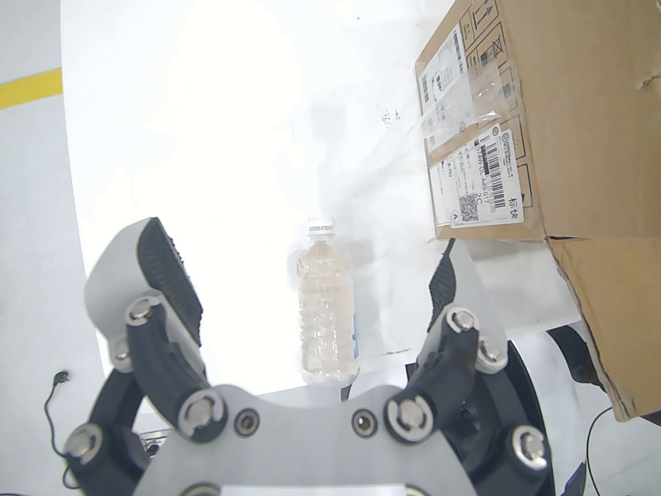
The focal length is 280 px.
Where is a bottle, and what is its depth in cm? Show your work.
Location: (327, 304)
Endpoints: (321, 219), (330, 385)
Apparent size = √((330 - 321)² + (385 - 219)²) = 166 px
Physical size ≈ 16.9 cm
Depth = focal length · physical size / apparent size = 280 · 16.9 / 166 = 28.5 cm
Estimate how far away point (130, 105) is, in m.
0.34
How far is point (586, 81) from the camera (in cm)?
14.1
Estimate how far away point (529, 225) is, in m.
0.20
